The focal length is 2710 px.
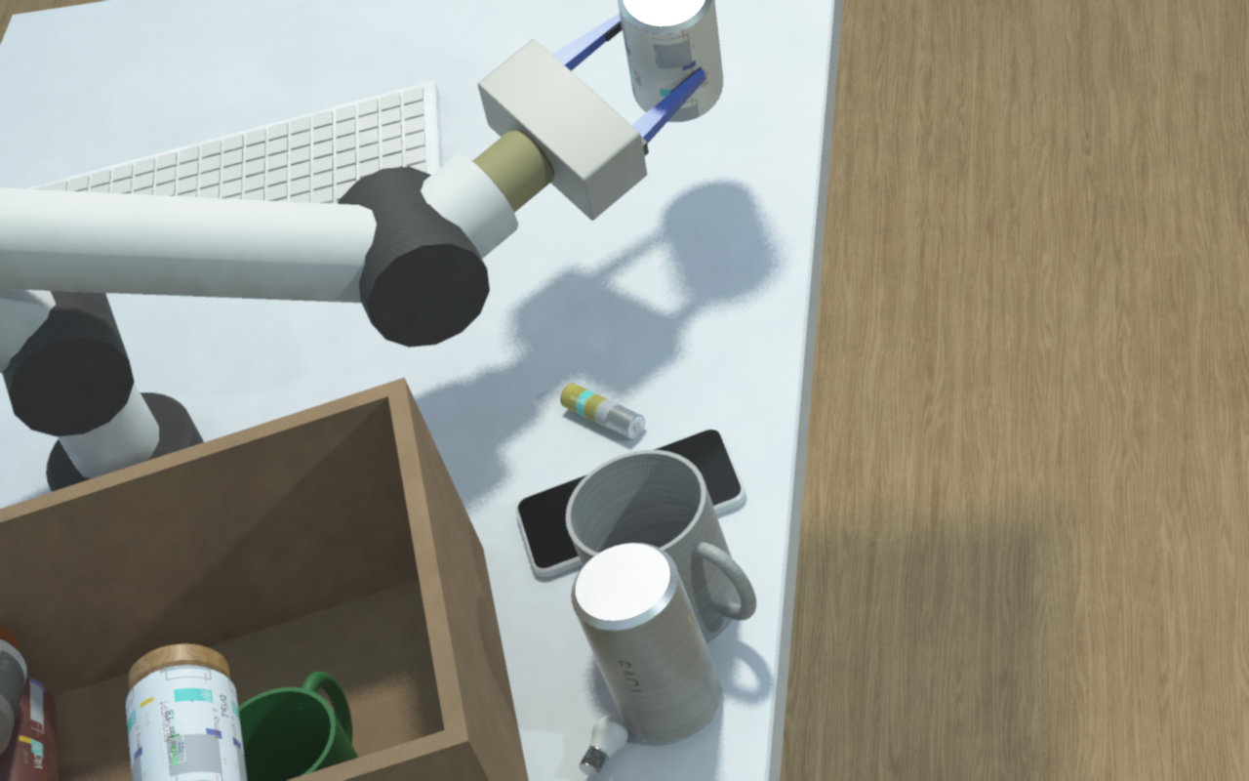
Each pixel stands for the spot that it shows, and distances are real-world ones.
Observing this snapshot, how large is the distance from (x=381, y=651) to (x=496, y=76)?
1.315 feet

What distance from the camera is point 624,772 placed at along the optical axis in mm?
1667

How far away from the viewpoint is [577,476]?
185.1cm

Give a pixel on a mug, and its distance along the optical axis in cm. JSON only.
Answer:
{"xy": [657, 515], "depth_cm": 175.5}

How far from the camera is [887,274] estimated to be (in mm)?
3258

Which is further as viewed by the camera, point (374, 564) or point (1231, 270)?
point (1231, 270)

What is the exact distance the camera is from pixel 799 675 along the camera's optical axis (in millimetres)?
2877

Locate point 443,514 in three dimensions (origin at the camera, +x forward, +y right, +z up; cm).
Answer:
(168.5, -11.3, -7.7)

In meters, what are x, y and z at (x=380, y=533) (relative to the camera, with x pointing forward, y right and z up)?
(1.783, -0.161, -0.094)

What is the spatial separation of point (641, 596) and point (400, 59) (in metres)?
0.771

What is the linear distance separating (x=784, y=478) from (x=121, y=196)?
475 millimetres

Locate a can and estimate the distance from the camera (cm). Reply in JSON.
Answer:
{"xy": [672, 52], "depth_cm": 184.6}

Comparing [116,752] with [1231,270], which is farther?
[1231,270]

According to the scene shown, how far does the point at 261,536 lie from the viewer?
5.793 ft

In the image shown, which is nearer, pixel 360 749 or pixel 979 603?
pixel 360 749

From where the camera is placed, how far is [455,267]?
5.888 ft

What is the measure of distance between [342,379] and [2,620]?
329 mm

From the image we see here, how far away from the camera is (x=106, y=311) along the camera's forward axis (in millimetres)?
1867

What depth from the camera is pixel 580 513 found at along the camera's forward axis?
1.711 meters
